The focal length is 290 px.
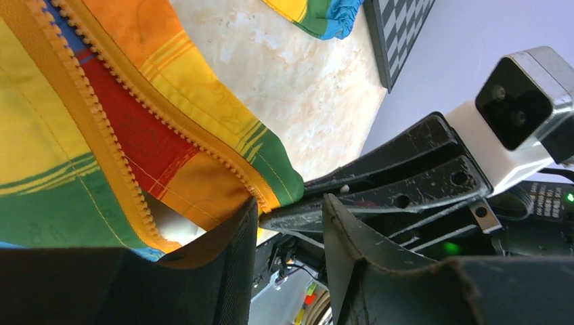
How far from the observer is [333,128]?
0.493 metres

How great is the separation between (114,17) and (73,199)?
0.241 feet

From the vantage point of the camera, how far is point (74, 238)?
0.116 meters

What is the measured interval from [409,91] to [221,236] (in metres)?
0.726

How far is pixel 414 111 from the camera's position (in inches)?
28.10

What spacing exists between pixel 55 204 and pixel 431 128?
0.188m

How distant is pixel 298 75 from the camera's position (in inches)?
12.68

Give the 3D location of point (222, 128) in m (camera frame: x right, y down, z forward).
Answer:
(-0.034, -0.016, 0.143)

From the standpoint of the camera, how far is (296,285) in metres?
0.745

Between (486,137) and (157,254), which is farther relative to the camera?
(486,137)

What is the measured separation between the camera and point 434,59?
0.681 metres

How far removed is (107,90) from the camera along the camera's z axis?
0.117m

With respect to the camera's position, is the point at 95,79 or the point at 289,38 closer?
the point at 95,79

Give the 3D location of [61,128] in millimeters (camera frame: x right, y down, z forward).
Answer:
(-78, -12, 97)

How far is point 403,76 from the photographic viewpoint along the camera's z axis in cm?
71.9

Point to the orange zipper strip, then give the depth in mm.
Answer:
(95, 112), 101 mm

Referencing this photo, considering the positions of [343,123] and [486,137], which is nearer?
[486,137]

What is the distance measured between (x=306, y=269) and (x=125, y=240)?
47.8 cm
